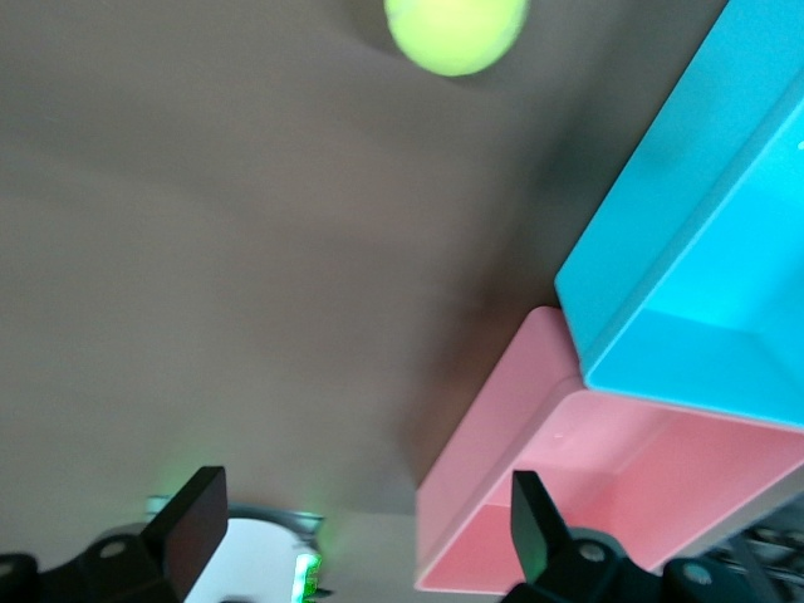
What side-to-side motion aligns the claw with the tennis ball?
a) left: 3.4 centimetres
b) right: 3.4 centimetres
b
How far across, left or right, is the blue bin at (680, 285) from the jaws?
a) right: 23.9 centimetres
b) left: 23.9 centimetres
a
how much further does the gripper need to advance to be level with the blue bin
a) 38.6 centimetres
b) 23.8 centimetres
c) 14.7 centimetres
b
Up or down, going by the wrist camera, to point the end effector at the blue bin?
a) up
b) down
a
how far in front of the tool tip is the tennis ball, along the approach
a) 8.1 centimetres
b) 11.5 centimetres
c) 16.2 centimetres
a
